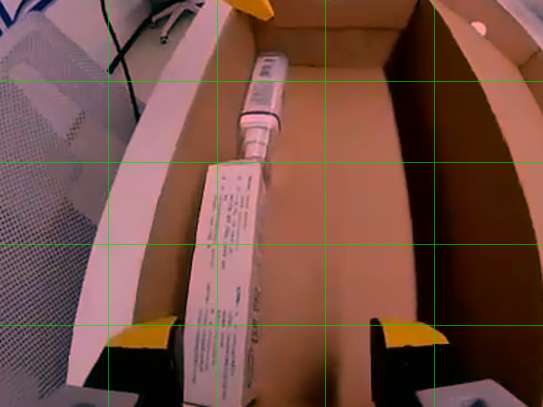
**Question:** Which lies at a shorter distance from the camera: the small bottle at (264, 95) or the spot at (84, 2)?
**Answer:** The small bottle at (264, 95)

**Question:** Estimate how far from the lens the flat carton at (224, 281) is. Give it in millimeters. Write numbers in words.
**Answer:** One hundred twenty-four millimetres

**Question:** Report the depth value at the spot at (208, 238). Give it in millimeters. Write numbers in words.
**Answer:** One hundred thirty-three millimetres

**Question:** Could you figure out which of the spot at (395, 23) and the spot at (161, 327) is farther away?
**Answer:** The spot at (395, 23)

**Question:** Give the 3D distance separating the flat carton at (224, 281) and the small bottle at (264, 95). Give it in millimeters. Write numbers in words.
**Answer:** One hundred fifty-one millimetres

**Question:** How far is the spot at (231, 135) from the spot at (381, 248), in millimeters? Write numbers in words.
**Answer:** One hundred twenty-four millimetres

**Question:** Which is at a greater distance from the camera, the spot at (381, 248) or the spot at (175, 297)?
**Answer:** The spot at (381, 248)

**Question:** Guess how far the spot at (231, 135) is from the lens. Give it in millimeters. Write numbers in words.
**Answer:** One hundred ninety-nine millimetres

